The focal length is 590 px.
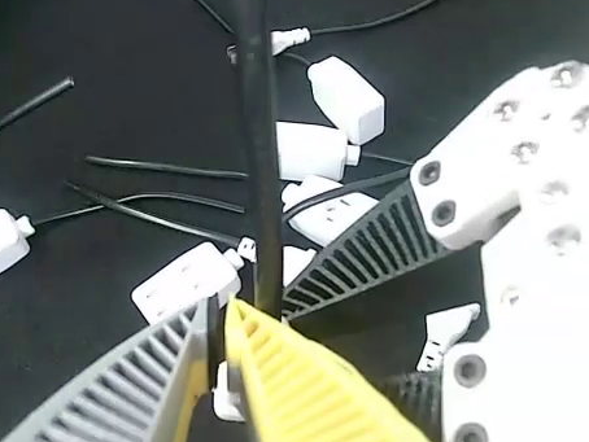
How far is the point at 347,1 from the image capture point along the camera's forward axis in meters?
0.375

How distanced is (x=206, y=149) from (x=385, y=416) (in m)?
0.265

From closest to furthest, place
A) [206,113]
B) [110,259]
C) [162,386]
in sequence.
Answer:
1. [162,386]
2. [110,259]
3. [206,113]

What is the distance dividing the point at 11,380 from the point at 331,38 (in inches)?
10.41

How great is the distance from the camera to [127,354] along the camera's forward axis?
3.98 inches

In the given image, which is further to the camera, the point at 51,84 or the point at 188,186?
the point at 51,84

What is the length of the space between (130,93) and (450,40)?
0.641 ft

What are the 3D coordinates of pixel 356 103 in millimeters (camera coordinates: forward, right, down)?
(314, 32, -62)

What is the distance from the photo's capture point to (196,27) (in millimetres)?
380

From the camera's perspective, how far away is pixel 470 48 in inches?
13.71

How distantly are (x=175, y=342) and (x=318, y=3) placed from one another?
31.6 centimetres

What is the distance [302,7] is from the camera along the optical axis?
37.8cm

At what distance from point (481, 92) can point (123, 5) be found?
241mm

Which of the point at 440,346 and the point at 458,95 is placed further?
the point at 458,95

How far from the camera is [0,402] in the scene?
11.23 inches

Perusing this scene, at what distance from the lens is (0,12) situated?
40.8 centimetres

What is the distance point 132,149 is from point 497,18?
0.228m

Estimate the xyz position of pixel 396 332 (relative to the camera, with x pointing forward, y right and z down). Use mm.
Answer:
(282, 47, 52)

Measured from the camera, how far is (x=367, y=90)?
31.4 cm

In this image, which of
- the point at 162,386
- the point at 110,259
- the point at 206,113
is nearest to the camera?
the point at 162,386

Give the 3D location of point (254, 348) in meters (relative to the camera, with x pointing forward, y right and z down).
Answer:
(0.110, -0.007, 0.024)

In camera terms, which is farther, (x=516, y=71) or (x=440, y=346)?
(x=516, y=71)

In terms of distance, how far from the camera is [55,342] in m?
0.296
